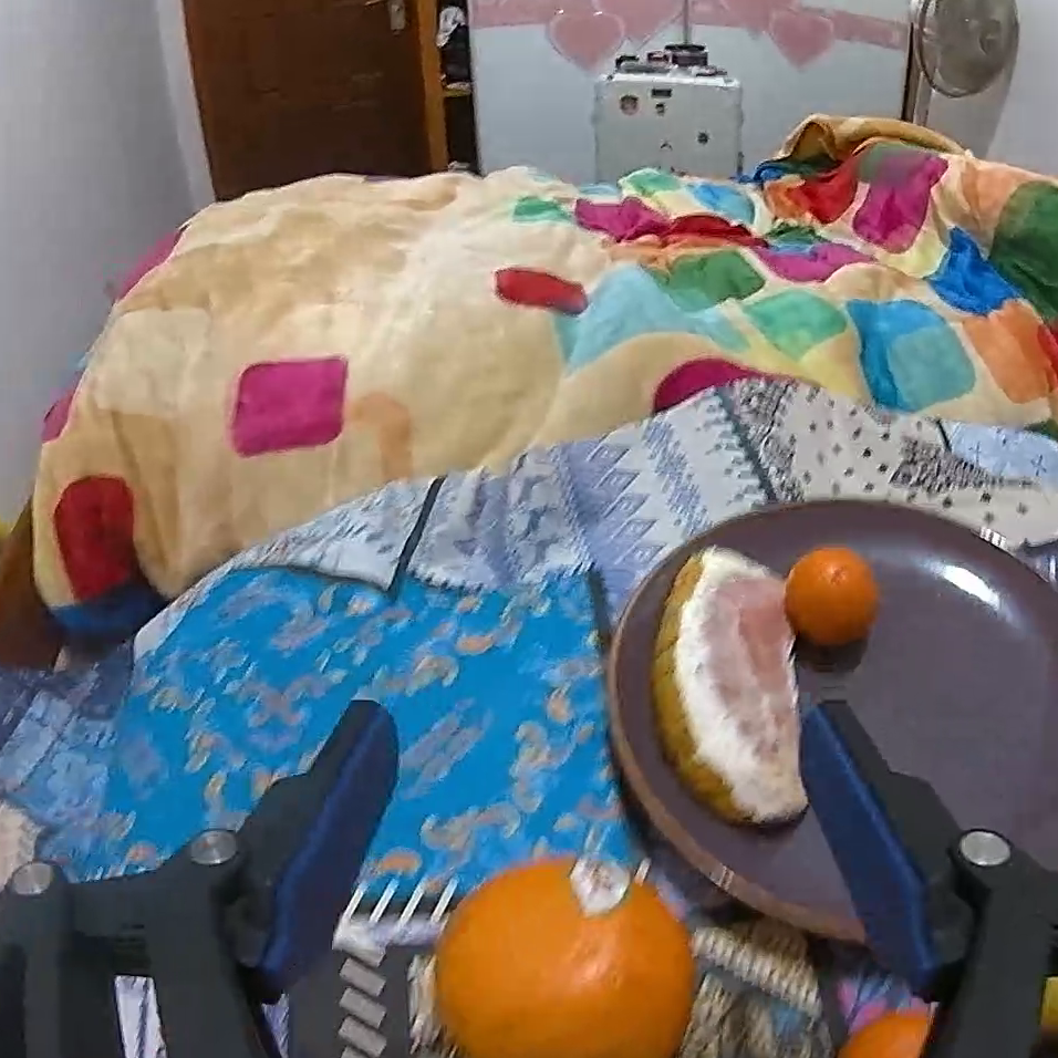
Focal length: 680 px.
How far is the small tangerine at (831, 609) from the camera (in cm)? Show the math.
Physical size: about 3.8 cm
Opposite edges: (831, 547), (831, 650)
Size in the image = 650 - 547 = 103 px
Depth = focal length * physical size / size in the image = 680 * 3.8 / 103 = 25.1 cm
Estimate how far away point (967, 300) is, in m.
0.60
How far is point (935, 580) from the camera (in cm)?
27.0
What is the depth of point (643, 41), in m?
1.56
